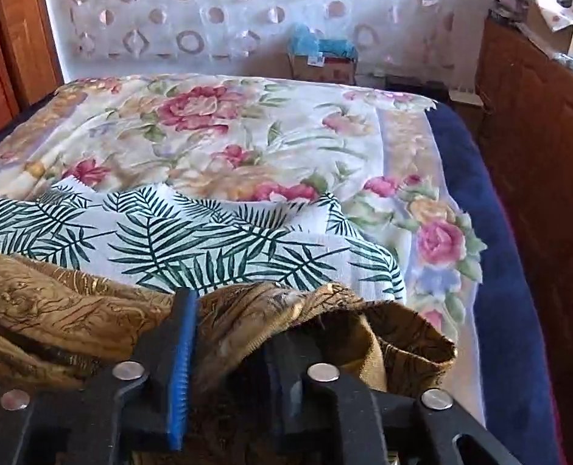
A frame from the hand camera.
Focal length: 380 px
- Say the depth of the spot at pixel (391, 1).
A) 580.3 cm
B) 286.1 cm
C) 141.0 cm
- C) 141.0 cm
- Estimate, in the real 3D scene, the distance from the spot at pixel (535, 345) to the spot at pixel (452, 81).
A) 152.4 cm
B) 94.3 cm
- A) 152.4 cm
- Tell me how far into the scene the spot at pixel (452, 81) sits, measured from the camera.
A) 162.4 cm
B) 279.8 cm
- A) 162.4 cm
